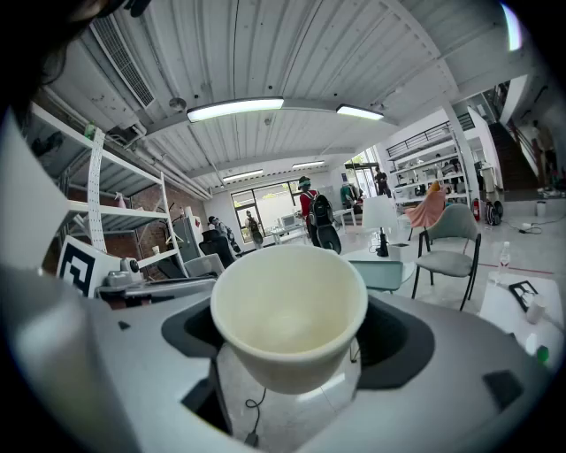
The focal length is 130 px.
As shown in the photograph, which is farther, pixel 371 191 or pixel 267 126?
pixel 371 191

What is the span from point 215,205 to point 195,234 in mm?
2924

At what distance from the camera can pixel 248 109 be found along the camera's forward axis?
4.497ft

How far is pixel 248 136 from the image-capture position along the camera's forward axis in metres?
2.522

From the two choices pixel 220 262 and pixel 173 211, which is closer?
pixel 220 262

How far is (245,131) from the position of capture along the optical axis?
232.3cm

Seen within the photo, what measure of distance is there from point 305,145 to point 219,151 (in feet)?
7.736

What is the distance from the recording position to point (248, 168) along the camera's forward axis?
160.06 inches

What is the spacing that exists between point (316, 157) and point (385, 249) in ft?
14.698

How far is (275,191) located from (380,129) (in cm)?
410.6

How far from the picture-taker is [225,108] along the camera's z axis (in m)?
1.233

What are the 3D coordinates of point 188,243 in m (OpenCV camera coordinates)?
(-1.659, 0.323, 1.991)

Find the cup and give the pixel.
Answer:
(290, 310)

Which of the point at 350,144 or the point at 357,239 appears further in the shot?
the point at 350,144

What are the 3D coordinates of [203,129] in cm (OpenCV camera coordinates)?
(-144.1, -167.7, 184.4)

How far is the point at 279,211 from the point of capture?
5.068m

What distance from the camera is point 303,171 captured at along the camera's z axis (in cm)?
512.1

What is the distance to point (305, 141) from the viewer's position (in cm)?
330.3
